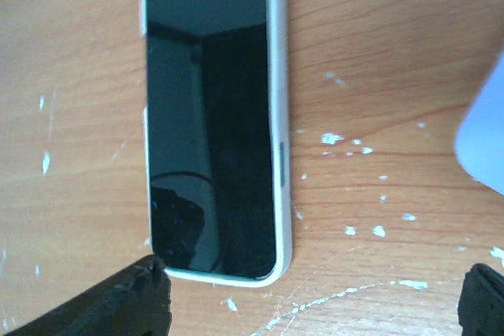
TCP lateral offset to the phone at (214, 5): 5 centimeters left
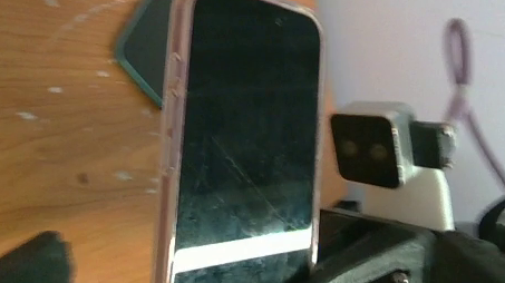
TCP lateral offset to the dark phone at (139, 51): 8 centimeters left
